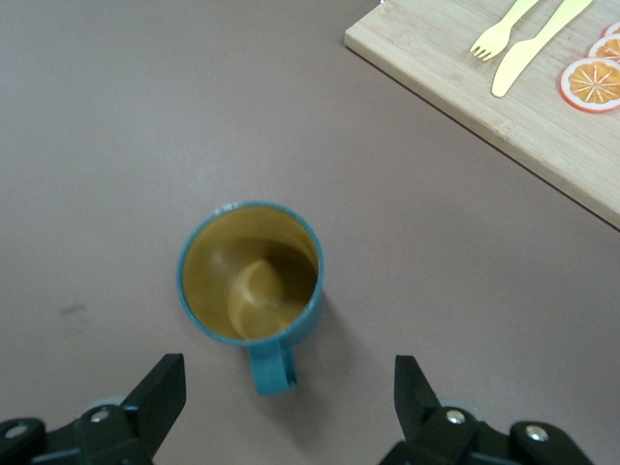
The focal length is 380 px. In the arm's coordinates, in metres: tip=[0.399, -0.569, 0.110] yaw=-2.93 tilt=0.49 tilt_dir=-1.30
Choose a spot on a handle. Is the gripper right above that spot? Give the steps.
Handle: at (272, 360)
Going straight down, the gripper lands at: (305, 385)
Gap right in the picture ≈ -0.012 m
Gap up in the picture ≈ 0.011 m
Picture right, in the arm's axes = (cos(yaw), sin(yaw)) = (cos(-2.93), sin(-2.93)) = (-0.978, -0.210)
Picture up, in the arm's axes = (-sin(yaw), cos(yaw)) = (0.210, -0.978)
Move = gap right * picture right + gap up * picture up = -0.012 * (-0.978, -0.210) + 0.011 * (0.210, -0.978) = (0.014, -0.008) m
Target = tip + move = (0.399, -0.569) + (0.014, -0.008) = (0.413, -0.577) m
Distance to move = sqrt(0.014^2 + (-0.008)^2) = 0.016 m
Lined up (within 0.02 m)? 0.016 < 0.02, so yes
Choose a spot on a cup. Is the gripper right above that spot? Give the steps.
Cup: at (250, 263)
Going straight down, the gripper lands at: (305, 385)
Gap right in the picture ≈ -0.043 m
Gap up in the picture ≈ 0.091 m
Picture right, in the arm's axes = (cos(yaw), sin(yaw)) = (cos(-2.93), sin(-2.93)) = (-0.978, -0.210)
Picture up, in the arm's axes = (-sin(yaw), cos(yaw)) = (0.210, -0.978)
Move = gap right * picture right + gap up * picture up = -0.043 * (-0.978, -0.210) + 0.091 * (0.210, -0.978) = (0.061, -0.080) m
Target = tip + move = (0.399, -0.569) + (0.061, -0.080) = (0.460, -0.649) m
Distance to move = sqrt(0.061^2 + (-0.080)^2) = 0.101 m
Lined up (within 0.02 m)? 0.101 >= 0.02, so no
